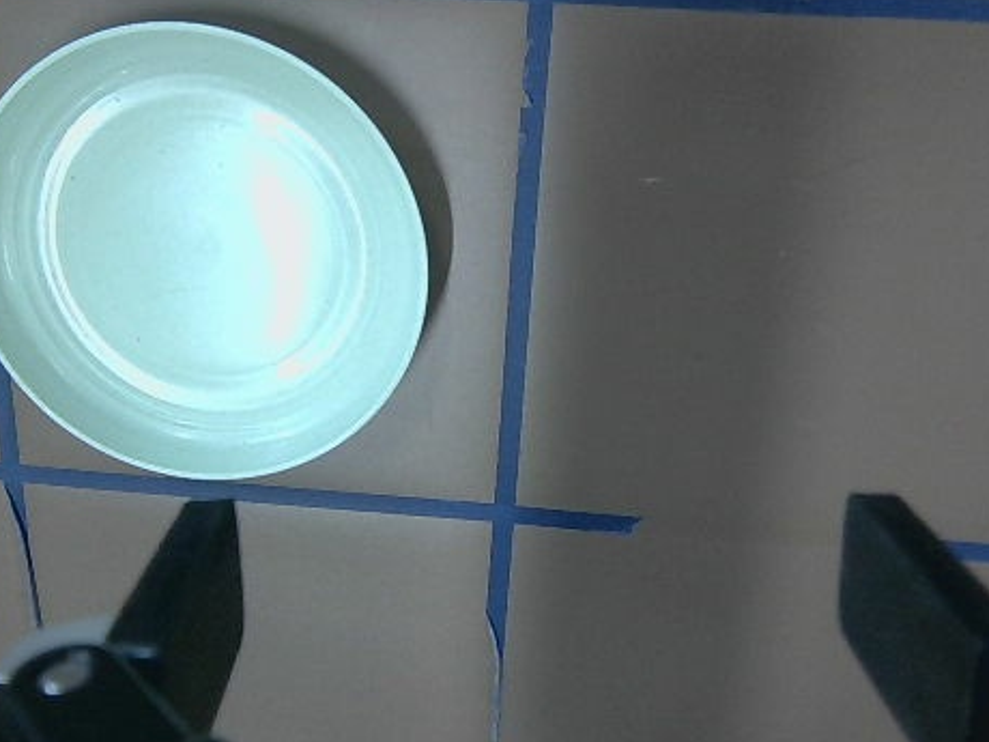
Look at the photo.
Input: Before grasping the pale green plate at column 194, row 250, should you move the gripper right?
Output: Nope.
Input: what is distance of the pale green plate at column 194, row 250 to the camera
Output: It's 17.1 inches away.
